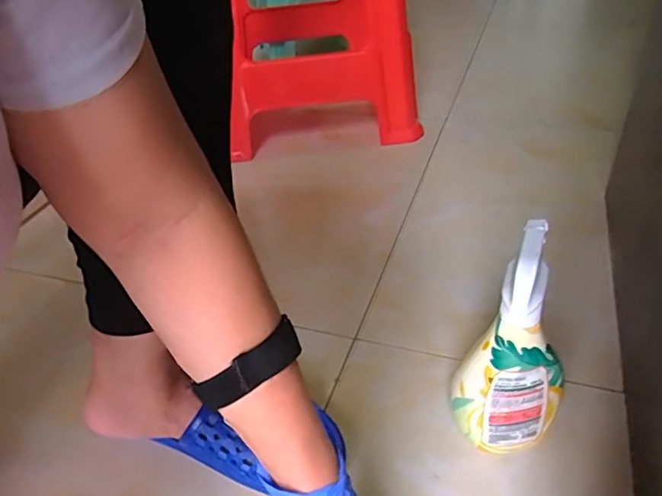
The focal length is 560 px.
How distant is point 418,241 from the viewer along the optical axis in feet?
2.500

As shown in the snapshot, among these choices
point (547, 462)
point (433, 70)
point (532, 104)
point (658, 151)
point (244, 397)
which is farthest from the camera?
point (433, 70)

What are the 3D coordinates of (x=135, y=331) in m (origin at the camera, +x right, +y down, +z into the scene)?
(-0.162, 0.069, 0.460)

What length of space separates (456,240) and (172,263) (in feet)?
1.673

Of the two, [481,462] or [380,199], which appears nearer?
[481,462]

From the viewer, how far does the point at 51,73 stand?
0.702 ft

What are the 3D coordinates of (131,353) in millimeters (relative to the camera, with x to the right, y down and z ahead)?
(-166, 88, 462)

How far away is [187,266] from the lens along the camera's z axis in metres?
0.309

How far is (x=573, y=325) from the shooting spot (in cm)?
64.8

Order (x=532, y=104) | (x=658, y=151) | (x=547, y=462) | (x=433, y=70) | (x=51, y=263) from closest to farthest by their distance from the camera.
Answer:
1. (x=547, y=462)
2. (x=51, y=263)
3. (x=658, y=151)
4. (x=532, y=104)
5. (x=433, y=70)

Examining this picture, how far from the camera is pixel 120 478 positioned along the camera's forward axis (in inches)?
20.45

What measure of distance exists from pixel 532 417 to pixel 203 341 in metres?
0.307

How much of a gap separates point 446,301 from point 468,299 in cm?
2.4

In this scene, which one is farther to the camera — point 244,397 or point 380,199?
point 380,199

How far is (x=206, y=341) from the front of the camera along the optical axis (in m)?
0.320

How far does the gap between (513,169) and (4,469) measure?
2.618ft

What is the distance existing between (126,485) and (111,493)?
0.53 inches

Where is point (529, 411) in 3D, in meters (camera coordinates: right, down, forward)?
(0.166, 0.137, 0.480)

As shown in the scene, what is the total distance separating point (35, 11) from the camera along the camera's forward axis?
19.7cm

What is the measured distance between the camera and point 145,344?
461mm

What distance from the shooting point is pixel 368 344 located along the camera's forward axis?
2.068 feet

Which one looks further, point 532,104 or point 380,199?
point 532,104

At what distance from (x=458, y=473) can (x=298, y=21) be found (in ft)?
3.609
